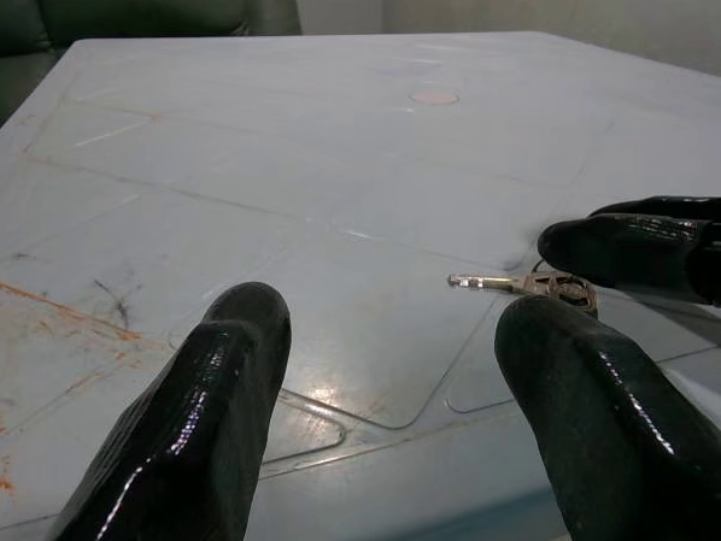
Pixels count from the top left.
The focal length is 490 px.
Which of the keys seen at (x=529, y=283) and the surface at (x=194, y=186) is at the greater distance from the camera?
The surface at (x=194, y=186) lies farther out.
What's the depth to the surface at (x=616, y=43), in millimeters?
The camera is 888 millimeters from the surface at (x=616, y=43).
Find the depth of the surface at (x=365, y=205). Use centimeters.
Looks like 30.0 centimeters.
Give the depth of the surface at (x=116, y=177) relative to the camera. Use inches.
Roughly 13.1 inches.
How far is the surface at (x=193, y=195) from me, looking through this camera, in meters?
The camera is 0.310 meters from the surface at (x=193, y=195).
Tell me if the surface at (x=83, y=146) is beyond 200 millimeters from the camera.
yes
